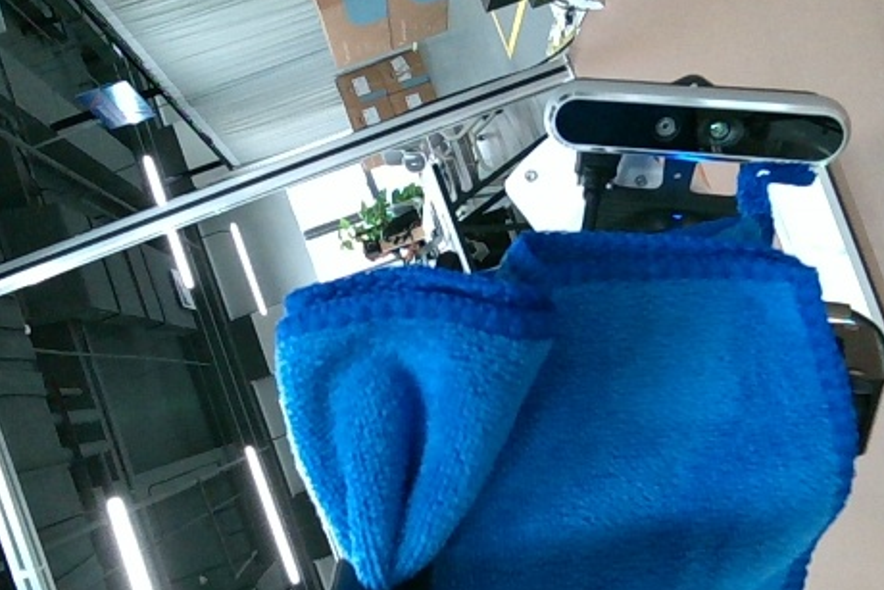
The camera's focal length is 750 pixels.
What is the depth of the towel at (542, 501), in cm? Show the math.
Real size: about 10.1 cm
Edge pixels: (344, 553), (853, 420)
Apparent size = sqrt((853 - 344)^2 + (553 - 420)^2) = 526 px
Distance from the camera = focal length * real size / apparent size = 750 * 10.1 / 526 = 14.4 cm
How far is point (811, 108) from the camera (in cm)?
24.5
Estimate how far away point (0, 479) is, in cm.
119.4
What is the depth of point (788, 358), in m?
0.144
